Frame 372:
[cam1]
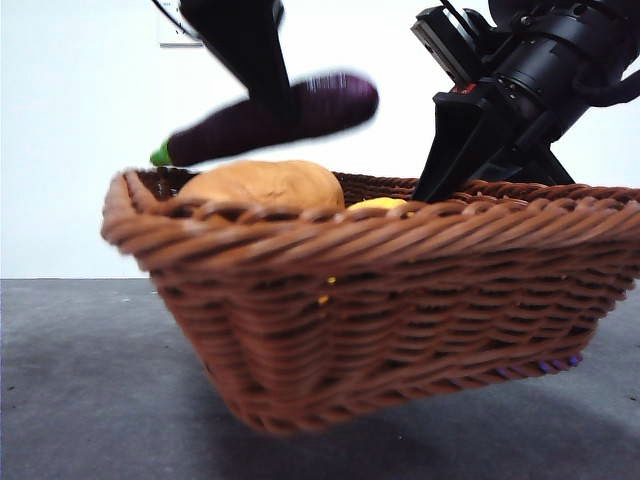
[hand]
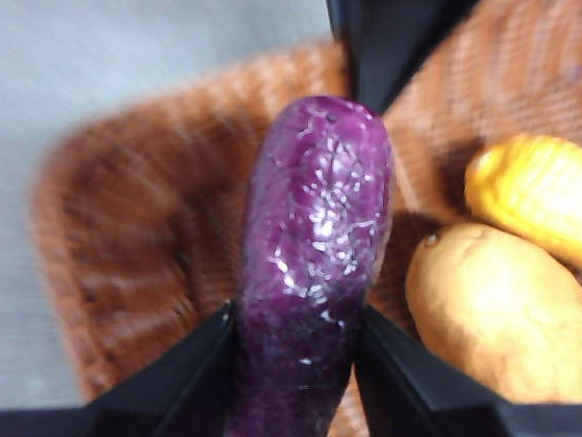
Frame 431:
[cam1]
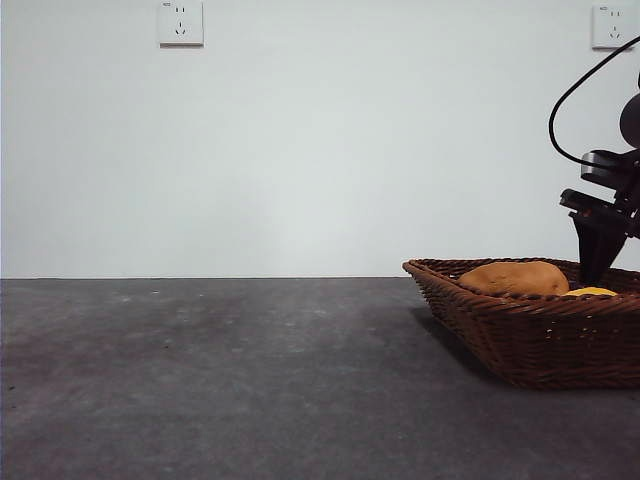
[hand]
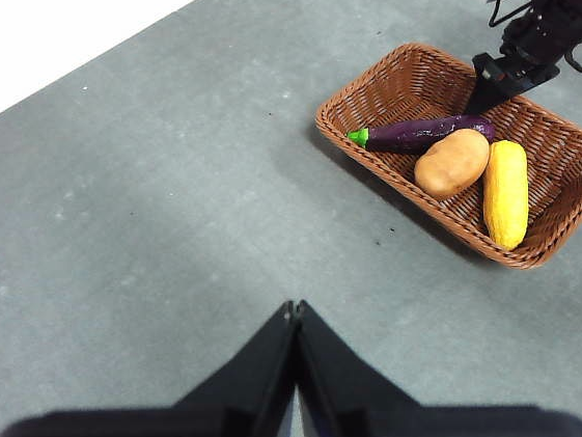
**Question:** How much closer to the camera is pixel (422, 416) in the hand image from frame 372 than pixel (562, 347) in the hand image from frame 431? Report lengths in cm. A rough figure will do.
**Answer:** 37 cm.

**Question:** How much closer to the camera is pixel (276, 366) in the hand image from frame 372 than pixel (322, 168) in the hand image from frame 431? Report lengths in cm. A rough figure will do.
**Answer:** 48 cm.

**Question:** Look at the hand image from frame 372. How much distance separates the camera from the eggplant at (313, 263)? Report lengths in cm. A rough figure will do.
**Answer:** 10 cm.

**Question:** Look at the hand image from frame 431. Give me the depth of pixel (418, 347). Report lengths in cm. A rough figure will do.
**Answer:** 46 cm.

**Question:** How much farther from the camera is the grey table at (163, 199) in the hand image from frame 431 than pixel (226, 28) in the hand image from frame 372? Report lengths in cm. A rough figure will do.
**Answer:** 26 cm.

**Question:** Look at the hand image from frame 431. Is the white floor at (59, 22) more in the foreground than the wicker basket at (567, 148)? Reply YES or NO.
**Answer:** NO.

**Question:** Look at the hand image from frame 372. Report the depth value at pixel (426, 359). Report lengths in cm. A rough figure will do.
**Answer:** 9 cm.

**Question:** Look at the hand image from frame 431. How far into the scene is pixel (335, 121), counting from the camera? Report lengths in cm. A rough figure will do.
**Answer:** 58 cm.

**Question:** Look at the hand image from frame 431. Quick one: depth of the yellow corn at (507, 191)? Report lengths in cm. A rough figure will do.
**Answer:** 49 cm.

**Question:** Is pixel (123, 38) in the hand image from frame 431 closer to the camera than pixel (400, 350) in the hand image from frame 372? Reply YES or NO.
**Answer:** NO.

